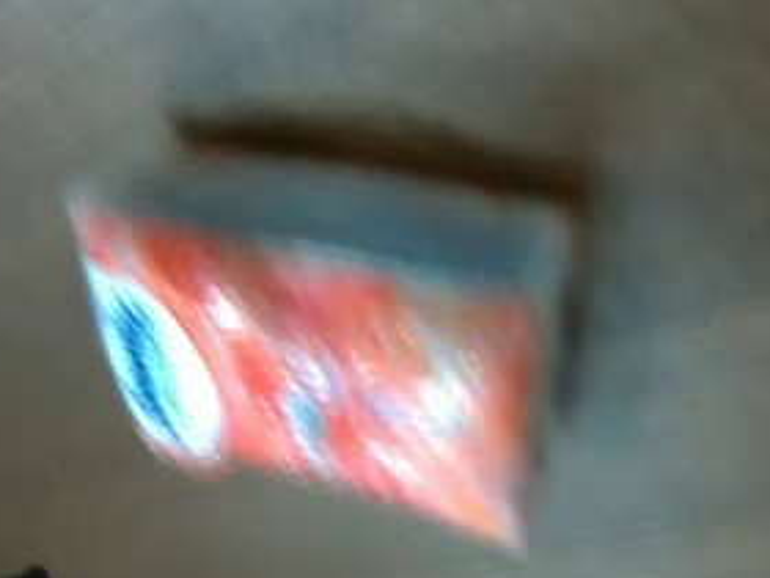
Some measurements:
How much is the width of the crinkled packet at (328,295)?
(A) 0.050 m
(B) 0.094 m
A
what length is the crinkled packet at (328,295)
(A) 0.072 m
(B) 0.050 m
A
